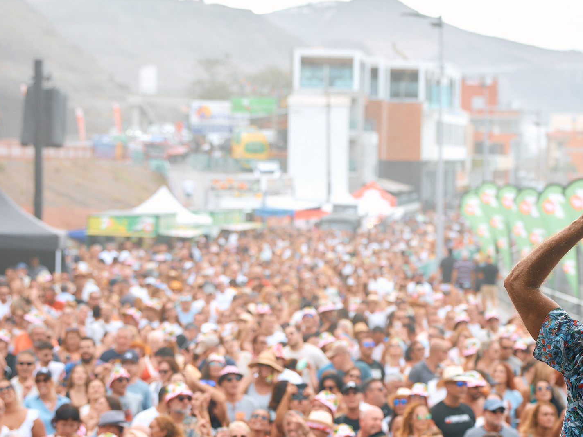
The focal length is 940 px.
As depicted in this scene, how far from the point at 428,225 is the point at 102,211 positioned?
24.4 metres

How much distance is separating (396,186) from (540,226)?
41932 mm

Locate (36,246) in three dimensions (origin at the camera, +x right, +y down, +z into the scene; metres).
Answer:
(-5.79, 0.65, 21.96)

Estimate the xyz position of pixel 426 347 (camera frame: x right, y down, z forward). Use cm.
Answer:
(165, 157, 1135)

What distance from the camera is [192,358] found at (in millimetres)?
10670

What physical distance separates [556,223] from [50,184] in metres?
47.8

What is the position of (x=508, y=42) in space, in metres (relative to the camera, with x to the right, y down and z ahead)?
(3.53, -2.86, 15.22)

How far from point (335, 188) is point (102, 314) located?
159 feet

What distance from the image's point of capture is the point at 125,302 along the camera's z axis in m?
15.4

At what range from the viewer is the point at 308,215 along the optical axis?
3466 cm

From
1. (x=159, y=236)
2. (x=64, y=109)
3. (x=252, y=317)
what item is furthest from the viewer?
(x=159, y=236)

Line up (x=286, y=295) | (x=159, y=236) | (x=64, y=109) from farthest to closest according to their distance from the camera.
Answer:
1. (x=159, y=236)
2. (x=64, y=109)
3. (x=286, y=295)

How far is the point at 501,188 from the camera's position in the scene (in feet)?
84.9

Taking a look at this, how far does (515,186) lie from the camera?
24.5 meters

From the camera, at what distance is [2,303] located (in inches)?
623

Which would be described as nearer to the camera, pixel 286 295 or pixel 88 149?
pixel 286 295

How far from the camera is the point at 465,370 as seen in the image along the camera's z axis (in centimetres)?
975

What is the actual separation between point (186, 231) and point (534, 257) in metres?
28.1

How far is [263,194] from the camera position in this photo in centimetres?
4076

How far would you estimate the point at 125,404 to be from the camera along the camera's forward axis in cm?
874

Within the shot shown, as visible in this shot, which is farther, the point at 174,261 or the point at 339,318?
the point at 174,261

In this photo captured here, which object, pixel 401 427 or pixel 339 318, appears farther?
pixel 339 318

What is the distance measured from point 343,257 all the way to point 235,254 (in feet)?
10.4
